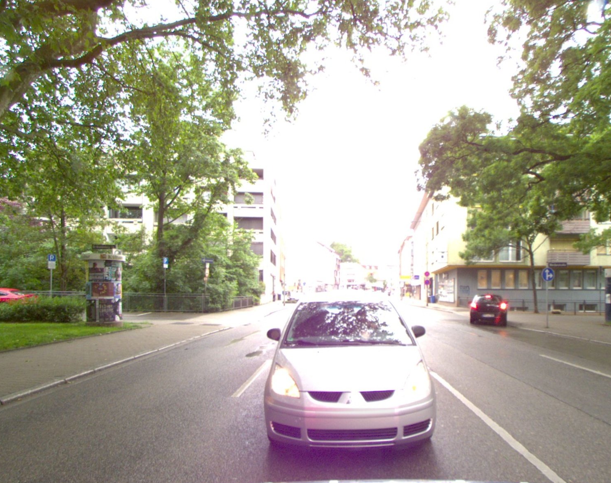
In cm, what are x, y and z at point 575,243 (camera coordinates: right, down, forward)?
(2062, 19, 2708)

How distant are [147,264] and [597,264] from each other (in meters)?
38.1

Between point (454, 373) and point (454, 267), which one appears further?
point (454, 267)

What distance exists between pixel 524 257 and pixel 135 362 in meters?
33.5

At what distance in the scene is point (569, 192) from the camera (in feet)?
64.6

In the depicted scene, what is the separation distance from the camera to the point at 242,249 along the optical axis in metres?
35.1

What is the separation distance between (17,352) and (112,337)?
12.1ft

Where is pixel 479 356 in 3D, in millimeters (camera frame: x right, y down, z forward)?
(4367, 2859, 8709)

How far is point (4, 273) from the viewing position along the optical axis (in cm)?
2531

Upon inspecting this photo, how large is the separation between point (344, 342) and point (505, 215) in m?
18.3

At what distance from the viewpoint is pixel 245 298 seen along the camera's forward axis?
30959 mm

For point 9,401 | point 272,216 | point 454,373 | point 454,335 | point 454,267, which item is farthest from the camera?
point 272,216

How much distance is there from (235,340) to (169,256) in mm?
15785

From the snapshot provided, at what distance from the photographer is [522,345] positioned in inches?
426

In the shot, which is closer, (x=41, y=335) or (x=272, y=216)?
(x=41, y=335)

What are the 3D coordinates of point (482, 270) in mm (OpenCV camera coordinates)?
(16607, 2683, 33483)

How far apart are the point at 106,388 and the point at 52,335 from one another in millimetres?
6987

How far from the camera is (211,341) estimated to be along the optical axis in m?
12.7

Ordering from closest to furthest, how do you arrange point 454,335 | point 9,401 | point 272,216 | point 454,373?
point 9,401 < point 454,373 < point 454,335 < point 272,216

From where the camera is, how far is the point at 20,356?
30.5 feet

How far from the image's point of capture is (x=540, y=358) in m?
8.50

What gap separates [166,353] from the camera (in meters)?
10.3
